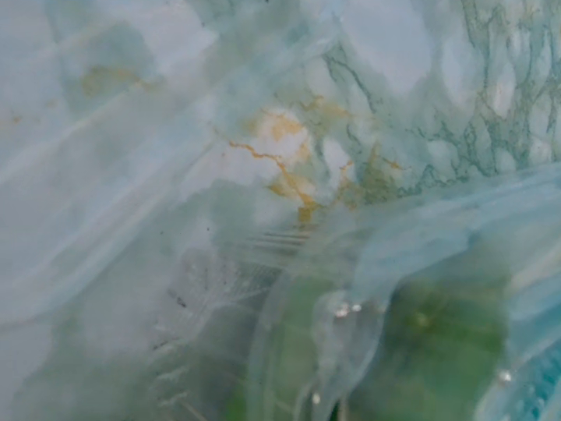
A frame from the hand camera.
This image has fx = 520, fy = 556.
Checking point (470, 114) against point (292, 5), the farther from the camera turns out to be point (470, 114).
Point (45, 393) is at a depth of ten centimetres.
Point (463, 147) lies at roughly twenty-one centimetres from the camera.
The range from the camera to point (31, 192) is nine centimetres.
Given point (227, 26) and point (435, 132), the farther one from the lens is point (435, 132).
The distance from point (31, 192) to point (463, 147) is sixteen centimetres.
